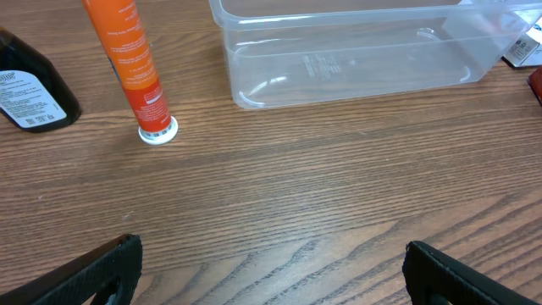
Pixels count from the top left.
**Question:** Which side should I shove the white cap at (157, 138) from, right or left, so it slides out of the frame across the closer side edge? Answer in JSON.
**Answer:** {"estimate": "right"}

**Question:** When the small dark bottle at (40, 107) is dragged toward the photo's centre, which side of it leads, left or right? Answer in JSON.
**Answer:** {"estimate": "right"}

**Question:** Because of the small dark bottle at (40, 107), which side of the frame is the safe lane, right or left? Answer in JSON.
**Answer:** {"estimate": "right"}

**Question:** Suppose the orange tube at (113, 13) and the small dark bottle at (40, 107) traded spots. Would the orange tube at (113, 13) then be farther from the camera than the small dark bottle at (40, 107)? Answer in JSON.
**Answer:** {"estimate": "yes"}

